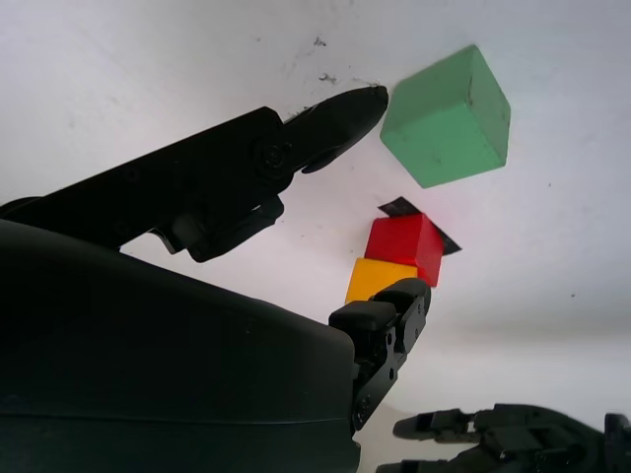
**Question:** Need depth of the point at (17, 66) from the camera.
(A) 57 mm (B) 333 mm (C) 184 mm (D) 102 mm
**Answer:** (B) 333 mm

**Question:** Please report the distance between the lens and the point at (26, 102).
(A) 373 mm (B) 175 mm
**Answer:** (A) 373 mm

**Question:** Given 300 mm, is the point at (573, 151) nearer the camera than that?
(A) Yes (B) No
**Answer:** (A) Yes

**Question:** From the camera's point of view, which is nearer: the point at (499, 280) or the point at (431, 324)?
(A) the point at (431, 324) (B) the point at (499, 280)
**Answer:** (B) the point at (499, 280)

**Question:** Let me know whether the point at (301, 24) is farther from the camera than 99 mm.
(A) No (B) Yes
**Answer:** (B) Yes

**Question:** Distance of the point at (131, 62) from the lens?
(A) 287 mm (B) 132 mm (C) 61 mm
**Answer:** (A) 287 mm

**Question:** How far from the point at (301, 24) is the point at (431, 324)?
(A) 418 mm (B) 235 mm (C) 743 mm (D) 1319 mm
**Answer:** (A) 418 mm

